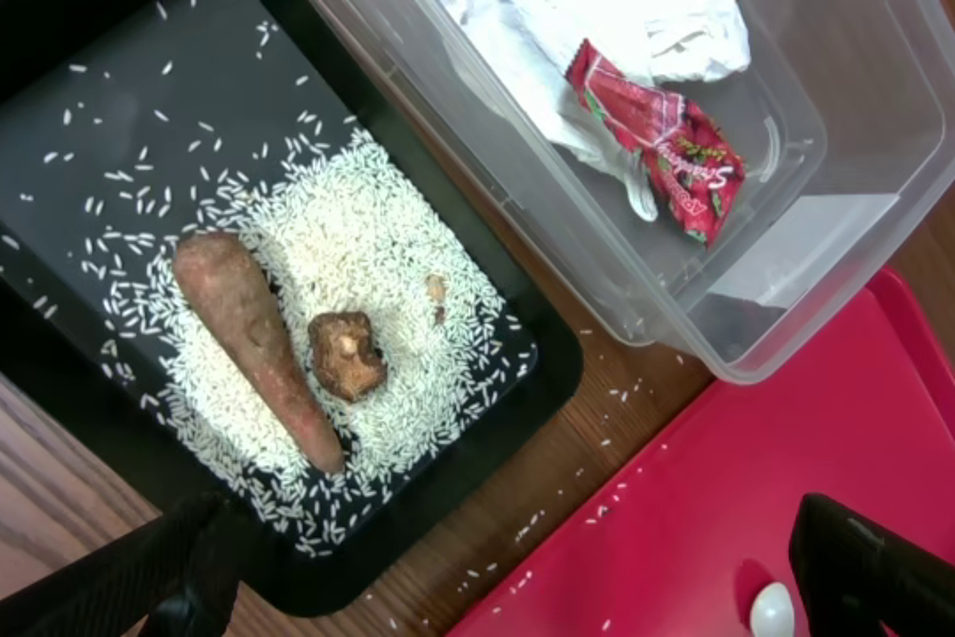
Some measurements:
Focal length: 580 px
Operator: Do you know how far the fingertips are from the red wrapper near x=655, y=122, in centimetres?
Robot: 25.2
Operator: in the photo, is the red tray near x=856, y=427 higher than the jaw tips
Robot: yes
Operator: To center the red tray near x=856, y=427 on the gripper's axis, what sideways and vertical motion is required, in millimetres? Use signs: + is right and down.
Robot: +234, +166
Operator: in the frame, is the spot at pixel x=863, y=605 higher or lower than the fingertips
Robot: lower
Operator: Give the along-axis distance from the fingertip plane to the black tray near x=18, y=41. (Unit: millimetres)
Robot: 175
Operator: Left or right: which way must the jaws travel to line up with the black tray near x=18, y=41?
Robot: left
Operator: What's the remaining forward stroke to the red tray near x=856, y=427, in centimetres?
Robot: 25.0
